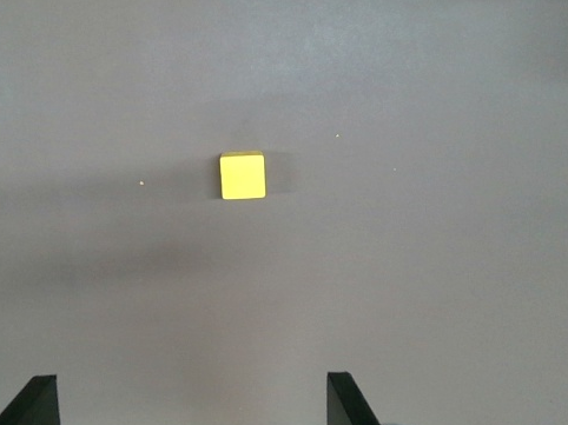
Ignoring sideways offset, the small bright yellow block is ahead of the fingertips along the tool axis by 36.5cm.
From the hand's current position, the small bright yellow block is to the right.
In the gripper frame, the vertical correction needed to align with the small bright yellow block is 7.3cm up.
